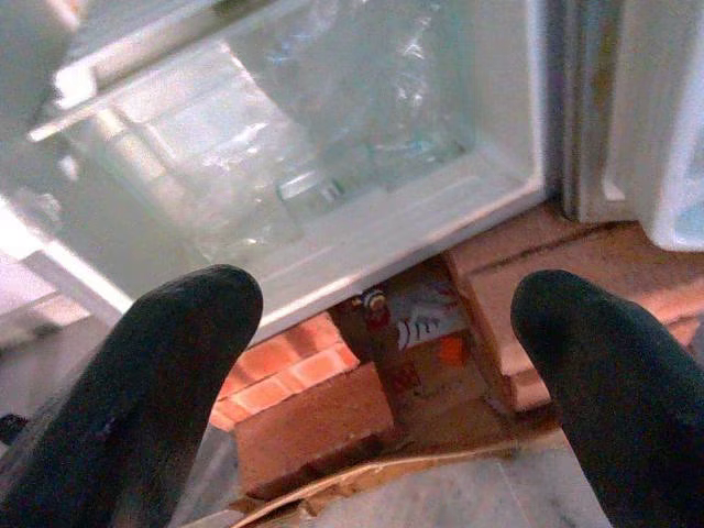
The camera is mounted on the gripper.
Q1. Would you say the spot at pixel (x=664, y=290) lies more than 30 inches from where the camera is? Return a boolean.
A1. false

Q2. is the spot at pixel (x=516, y=113) further away than 23 inches from cam
Return a boolean.
A2. false

Q3. Please report the distance between the lens and the red bricks near (x=319, y=418). Report lengths in inches.
A3. 23.5 inches

Q4. What's the z-distance of the spot at pixel (x=91, y=222) from the camera in inches?
A4. 15.8 inches

Q5. Distance of the spot at pixel (x=685, y=319) from the lens in inches?
A5. 17.3 inches

